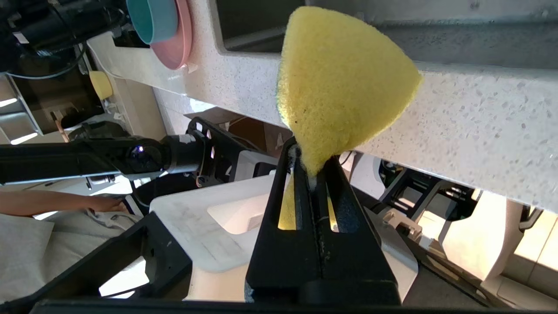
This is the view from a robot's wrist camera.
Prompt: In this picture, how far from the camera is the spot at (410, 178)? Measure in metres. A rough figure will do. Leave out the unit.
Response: 0.95

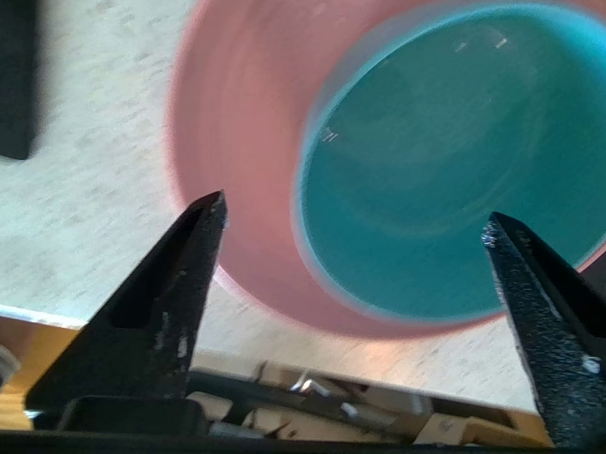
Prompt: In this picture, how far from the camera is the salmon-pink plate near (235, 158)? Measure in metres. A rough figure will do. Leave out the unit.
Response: 0.18

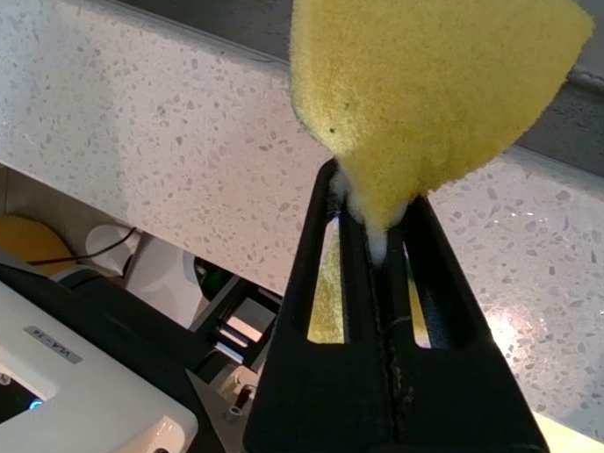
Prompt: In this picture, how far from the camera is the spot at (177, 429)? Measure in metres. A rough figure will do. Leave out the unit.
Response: 0.35

